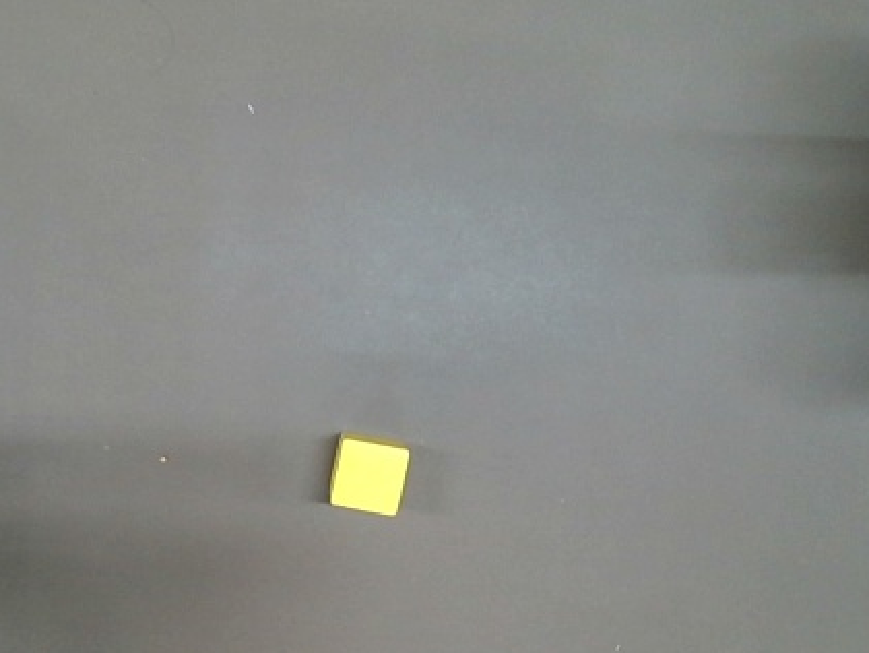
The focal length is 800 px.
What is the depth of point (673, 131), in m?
0.594
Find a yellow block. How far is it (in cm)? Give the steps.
Pixel: (370, 463)
Endpoints: (363, 509), (375, 438)
Size in pixels = sqrt((375 - 363)^2 + (509 - 438)^2) = 72 px
Actual size: about 5.2 cm
Distance = focal length * actual size / size in pixels = 800 * 5.2 / 72 = 57.8 cm
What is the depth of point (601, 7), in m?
0.584
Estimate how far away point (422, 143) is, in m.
0.598
